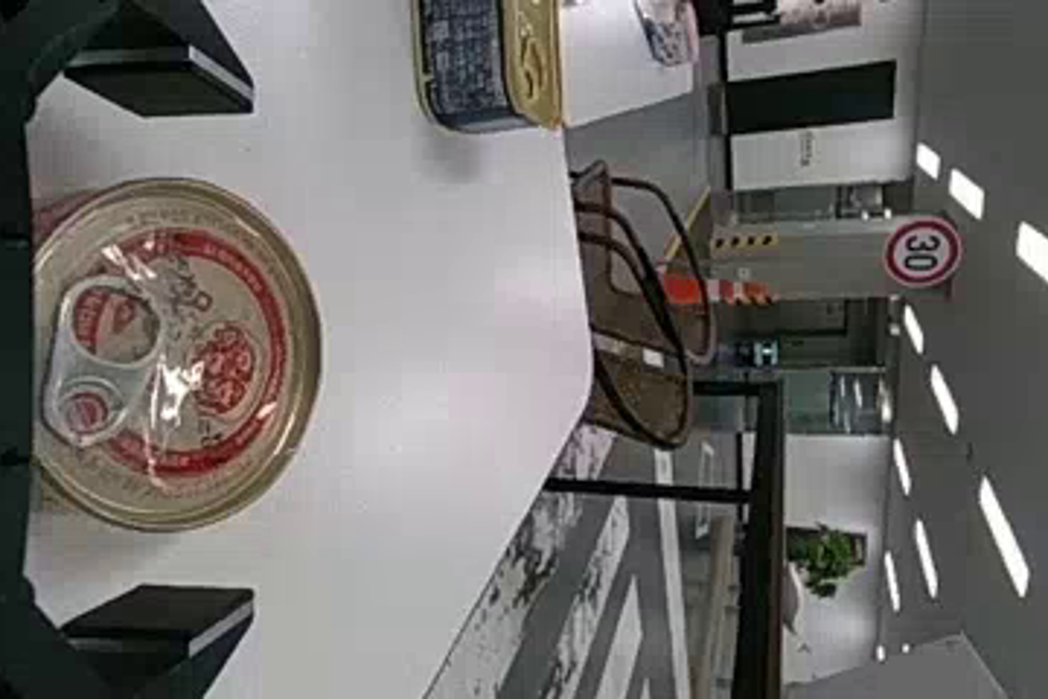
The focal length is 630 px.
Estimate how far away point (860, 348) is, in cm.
824.1
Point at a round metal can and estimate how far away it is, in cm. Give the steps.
Pixel: (179, 327)
Endpoints: (177, 182), (177, 528)
Size in the image = 528 - 182 = 346 px
Actual size ~ 7.5 cm
Distance from the camera = focal length * actual size / size in the image = 630 * 7.5 / 346 = 13.7 cm
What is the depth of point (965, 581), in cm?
559.1
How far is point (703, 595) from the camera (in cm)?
507.9
